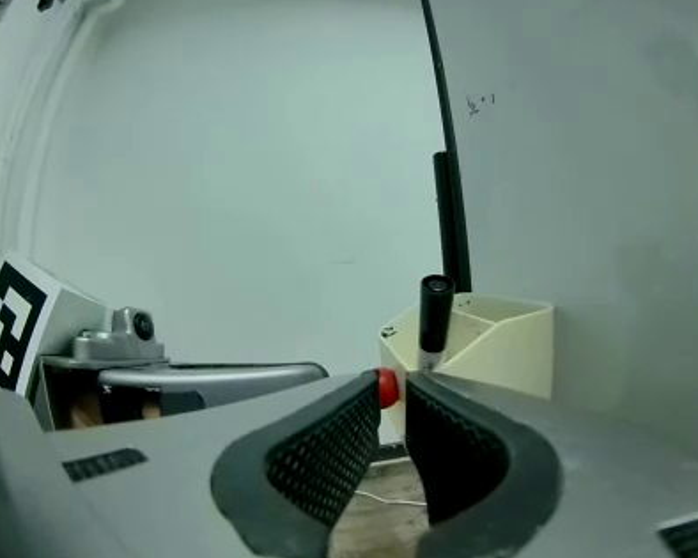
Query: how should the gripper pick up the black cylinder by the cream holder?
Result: grip it gently around its sides and lift it straight up so the holder doesn't get knocked.
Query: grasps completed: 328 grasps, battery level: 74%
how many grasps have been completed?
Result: 328 grasps have been completed.
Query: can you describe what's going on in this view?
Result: two dark gripper fingers reach toward a pale, light-coloured wall or board, with a small red thing near their tips. a cream holder with a black marker-like object sits just beyond them. on the left there's a silver-grey device and a white panel with a black square pattern.
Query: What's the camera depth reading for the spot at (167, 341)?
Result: 128.4 centimetres.
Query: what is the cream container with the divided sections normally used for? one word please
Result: storage
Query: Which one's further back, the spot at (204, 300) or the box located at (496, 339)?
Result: The spot at (204, 300).
